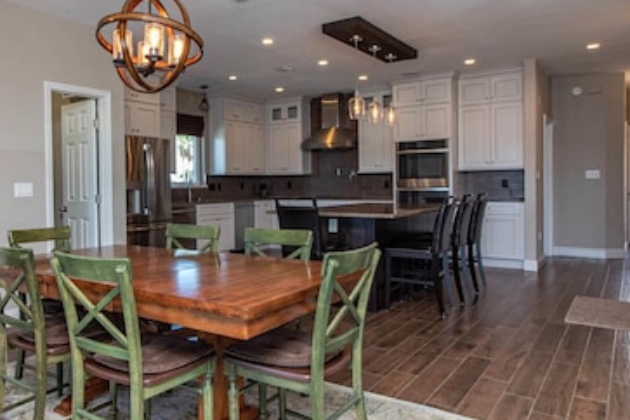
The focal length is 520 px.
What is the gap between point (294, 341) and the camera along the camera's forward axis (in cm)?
216

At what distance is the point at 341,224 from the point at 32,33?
3.20 m

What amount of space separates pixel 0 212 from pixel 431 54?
474 cm

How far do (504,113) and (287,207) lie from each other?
353 centimetres

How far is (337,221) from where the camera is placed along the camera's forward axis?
5092mm

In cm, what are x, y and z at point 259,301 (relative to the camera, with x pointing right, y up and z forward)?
(-19, -30, 174)

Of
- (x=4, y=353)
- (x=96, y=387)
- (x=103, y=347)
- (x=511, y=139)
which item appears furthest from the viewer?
(x=511, y=139)

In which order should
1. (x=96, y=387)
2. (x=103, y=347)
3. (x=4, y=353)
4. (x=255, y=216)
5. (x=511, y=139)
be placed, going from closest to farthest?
(x=103, y=347) → (x=4, y=353) → (x=96, y=387) → (x=511, y=139) → (x=255, y=216)

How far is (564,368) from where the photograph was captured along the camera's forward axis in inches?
136

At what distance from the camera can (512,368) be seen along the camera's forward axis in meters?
3.41

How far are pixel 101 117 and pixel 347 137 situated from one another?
4394 mm

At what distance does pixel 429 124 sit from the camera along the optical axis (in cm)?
735

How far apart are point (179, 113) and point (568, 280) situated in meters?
5.27

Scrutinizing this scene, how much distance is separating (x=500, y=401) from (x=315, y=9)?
3.12m

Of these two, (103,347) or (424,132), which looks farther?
(424,132)

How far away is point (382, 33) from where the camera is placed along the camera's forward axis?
497 cm

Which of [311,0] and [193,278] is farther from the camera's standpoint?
[311,0]

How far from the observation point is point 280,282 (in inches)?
82.5

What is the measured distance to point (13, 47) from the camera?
3.78 m

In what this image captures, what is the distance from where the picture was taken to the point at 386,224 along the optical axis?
16.3 feet

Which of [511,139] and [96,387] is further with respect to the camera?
[511,139]

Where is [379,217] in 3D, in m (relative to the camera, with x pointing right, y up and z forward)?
(0.51, -0.06, 4.61)

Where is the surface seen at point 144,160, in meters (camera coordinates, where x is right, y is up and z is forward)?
(-1.82, 0.53, 5.33)
